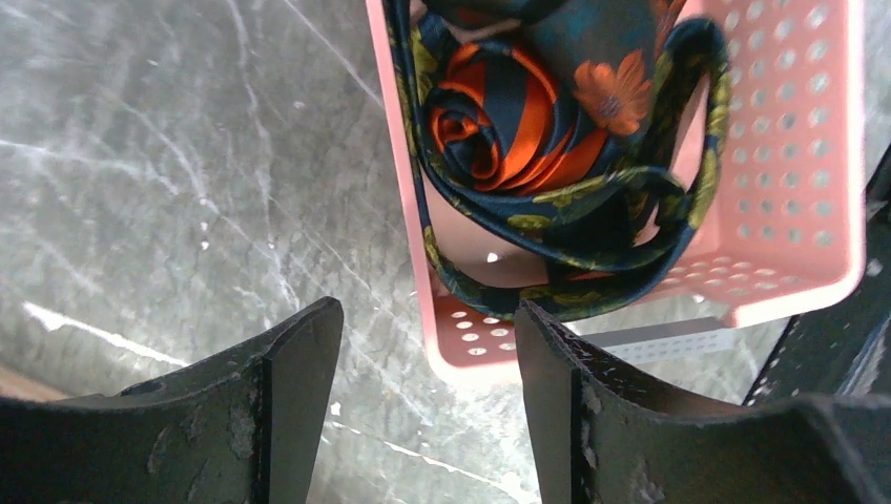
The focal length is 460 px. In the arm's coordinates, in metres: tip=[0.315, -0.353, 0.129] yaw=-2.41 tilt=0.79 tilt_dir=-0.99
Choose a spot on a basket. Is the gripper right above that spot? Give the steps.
Basket: at (771, 261)
Where the gripper would land: (414, 282)
Gap right in the picture ≈ 0.199 m
Gap up in the picture ≈ 0.004 m
Picture right, in the arm's axes = (cos(yaw), sin(yaw)) = (cos(-2.41), sin(-2.41)) = (-0.744, -0.668)
Picture up, in the arm's axes = (-sin(yaw), cos(yaw)) = (0.668, -0.744)
Move = gap right * picture right + gap up * picture up = 0.199 * (-0.744, -0.668) + 0.004 * (0.668, -0.744) = (-0.145, -0.136) m
New position = tip + move = (0.315, -0.353) + (-0.145, -0.136) = (0.170, -0.489) m
Distance to move = sqrt((-0.145)^2 + (-0.136)^2) = 0.199 m
Lined up (within 0.02 m)? 0.199 >= 0.02, so no
